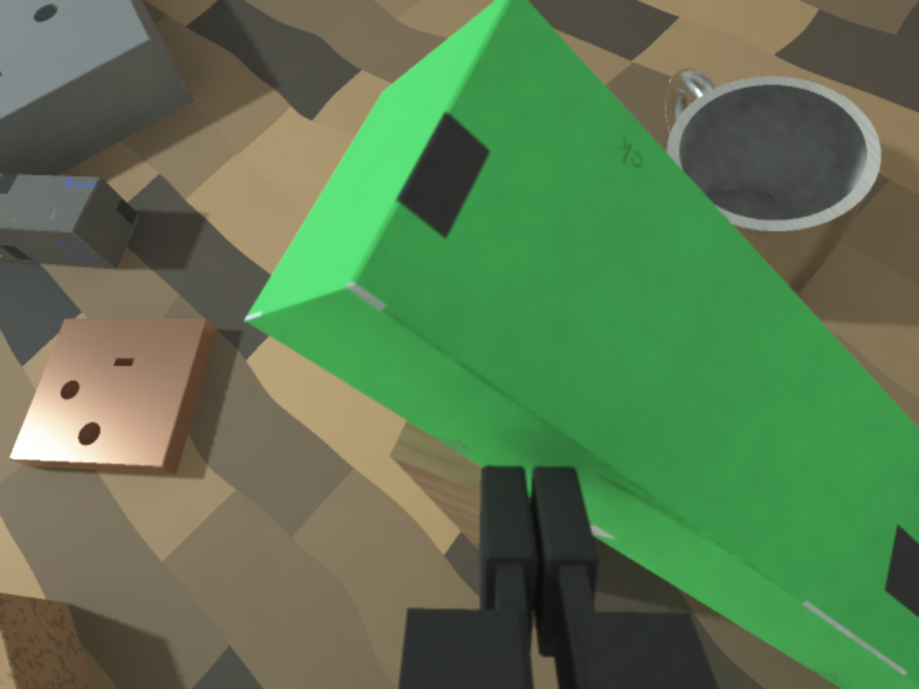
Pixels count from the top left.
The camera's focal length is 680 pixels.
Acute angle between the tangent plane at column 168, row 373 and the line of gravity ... 90°
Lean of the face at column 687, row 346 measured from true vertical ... 41°
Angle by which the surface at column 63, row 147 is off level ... 90°
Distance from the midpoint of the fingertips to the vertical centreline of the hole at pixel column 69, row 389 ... 25 cm
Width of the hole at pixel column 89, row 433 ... 1 cm
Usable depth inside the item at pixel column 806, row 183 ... 6 cm
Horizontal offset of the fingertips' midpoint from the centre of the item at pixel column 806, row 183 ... 17 cm
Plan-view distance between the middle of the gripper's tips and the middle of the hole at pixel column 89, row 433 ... 22 cm
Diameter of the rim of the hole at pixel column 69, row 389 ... 1 cm
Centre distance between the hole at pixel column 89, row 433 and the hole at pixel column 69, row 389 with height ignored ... 3 cm
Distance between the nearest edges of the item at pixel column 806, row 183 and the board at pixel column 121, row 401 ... 21 cm
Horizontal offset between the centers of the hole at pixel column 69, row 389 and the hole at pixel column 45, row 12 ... 24 cm
